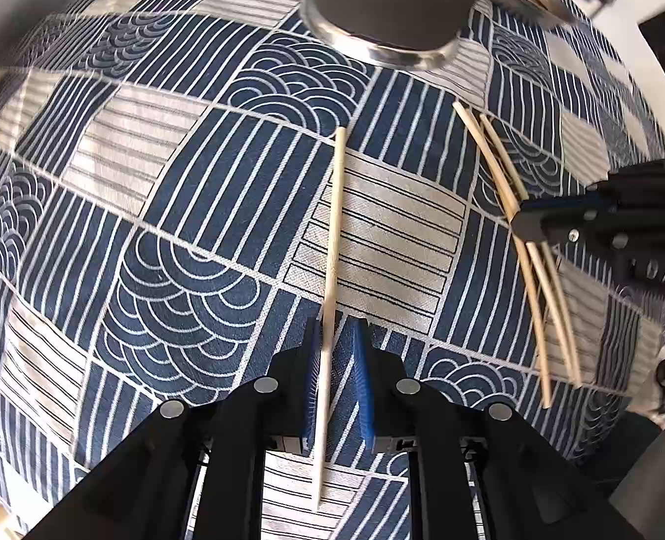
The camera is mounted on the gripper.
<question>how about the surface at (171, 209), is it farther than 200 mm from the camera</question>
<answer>No.</answer>
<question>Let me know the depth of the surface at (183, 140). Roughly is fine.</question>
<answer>140 mm.</answer>
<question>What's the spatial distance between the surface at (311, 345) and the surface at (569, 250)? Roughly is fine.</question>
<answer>187 mm.</answer>
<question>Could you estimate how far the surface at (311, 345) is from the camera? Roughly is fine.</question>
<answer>101 mm.</answer>
